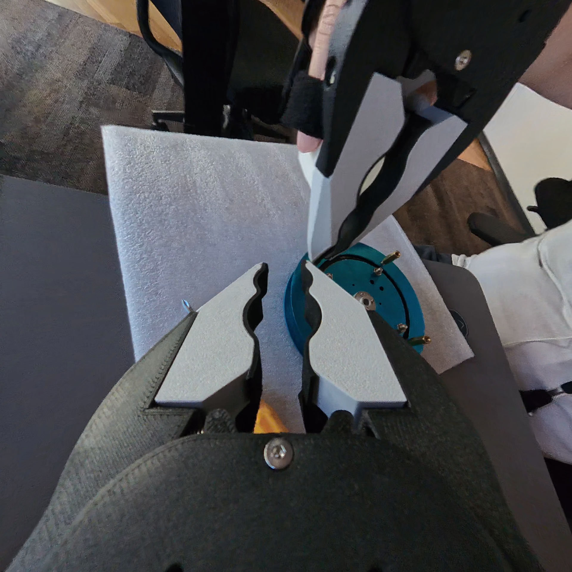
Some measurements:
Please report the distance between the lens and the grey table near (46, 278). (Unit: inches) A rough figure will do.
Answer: 6
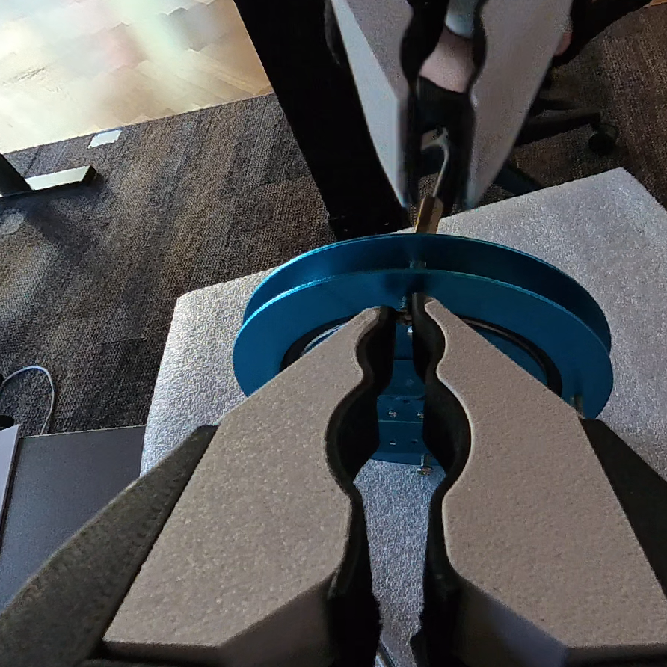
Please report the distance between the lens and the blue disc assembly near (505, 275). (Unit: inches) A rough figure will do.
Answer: 6
